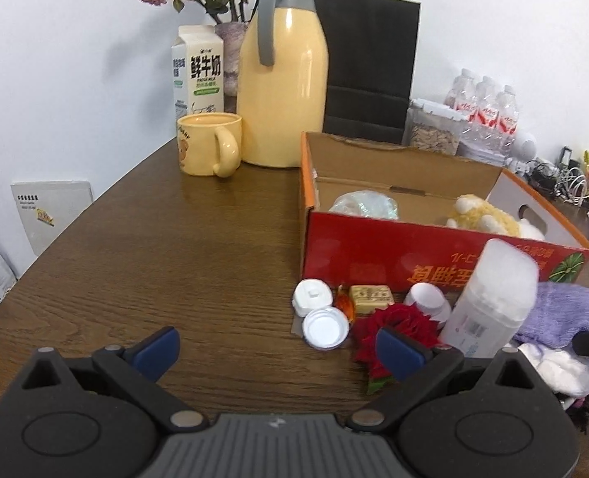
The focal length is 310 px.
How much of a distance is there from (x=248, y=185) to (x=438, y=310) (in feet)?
0.96

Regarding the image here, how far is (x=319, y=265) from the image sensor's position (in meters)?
0.23

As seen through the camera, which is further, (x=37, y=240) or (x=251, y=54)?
(x=37, y=240)

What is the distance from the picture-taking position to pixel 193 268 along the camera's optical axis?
260 millimetres

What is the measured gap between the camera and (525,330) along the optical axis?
0.18 m

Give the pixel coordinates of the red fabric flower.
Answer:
(397, 328)

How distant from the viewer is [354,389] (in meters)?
0.17

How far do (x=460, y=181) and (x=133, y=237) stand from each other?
18.05 inches

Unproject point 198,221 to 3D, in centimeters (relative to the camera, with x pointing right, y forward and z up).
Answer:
(-10.5, 32.6, 1.9)

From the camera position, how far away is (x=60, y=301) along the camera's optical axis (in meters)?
0.21

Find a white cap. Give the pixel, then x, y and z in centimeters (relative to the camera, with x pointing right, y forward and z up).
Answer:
(311, 297), at (1.3, 21.8, -4.1)

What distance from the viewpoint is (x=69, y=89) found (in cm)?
61.5

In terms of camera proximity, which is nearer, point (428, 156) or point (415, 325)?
point (415, 325)

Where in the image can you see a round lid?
[325,328]

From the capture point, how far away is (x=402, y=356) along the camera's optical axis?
0.359ft

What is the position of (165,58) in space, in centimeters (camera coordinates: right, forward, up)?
(-29.7, 59.4, 43.2)

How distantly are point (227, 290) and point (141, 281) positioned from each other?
0.08 metres

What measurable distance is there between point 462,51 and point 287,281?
684 millimetres

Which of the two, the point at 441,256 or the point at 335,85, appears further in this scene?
the point at 335,85

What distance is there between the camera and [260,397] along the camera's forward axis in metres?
0.17

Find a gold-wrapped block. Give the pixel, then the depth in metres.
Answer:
(371, 299), 0.226 metres
